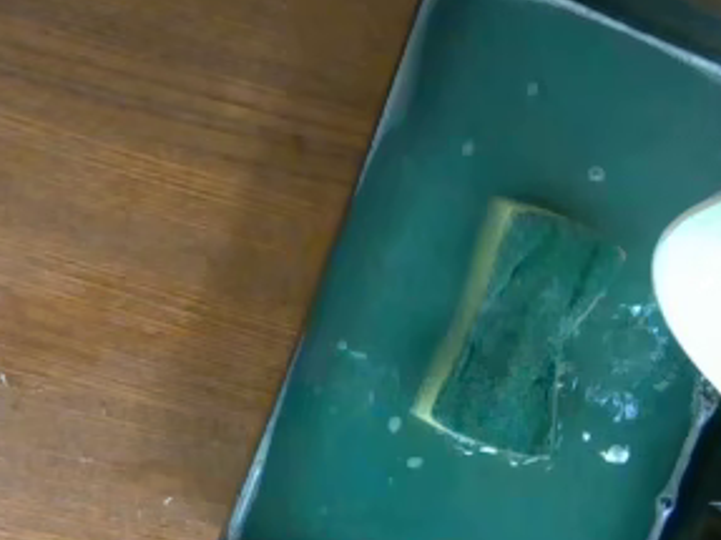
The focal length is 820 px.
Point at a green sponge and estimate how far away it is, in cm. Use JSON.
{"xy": [546, 264], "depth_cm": 33.1}
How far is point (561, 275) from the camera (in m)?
0.332
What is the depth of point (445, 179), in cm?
32.8
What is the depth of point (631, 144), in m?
0.334
